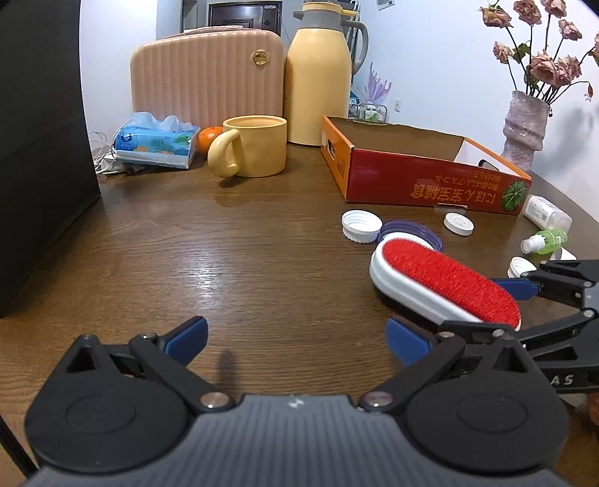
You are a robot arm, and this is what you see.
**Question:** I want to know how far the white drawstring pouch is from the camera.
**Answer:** This image doesn't seem to have a white drawstring pouch in it.

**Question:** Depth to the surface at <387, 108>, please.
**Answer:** 76.7 in

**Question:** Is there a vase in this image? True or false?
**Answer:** true

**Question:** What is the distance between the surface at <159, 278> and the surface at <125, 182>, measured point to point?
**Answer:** 10.6 in

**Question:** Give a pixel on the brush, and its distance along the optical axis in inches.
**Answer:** <437, 277>, 7.2 in

